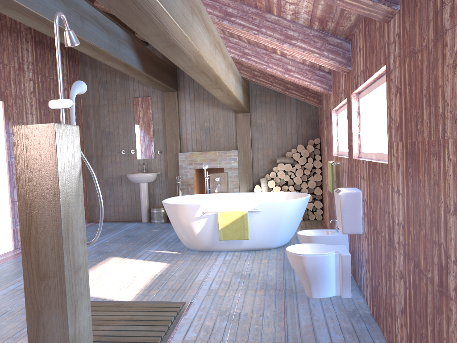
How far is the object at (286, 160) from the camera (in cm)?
703.2
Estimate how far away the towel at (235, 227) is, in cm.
481.8
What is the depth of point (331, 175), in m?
4.734
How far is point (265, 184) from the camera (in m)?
6.981
